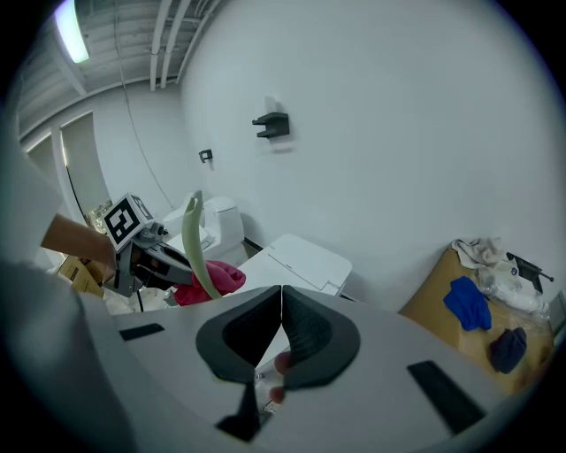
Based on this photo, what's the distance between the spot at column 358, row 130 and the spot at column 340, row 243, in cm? ~50.7cm.
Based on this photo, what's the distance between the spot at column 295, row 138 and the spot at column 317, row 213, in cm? ~38.3cm.
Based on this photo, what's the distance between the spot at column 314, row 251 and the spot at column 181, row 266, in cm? ~52.5cm.
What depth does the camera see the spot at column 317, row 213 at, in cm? ~67.6cm.
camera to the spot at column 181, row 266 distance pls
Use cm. ~17.9cm.
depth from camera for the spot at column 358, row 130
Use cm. ~37.6cm.
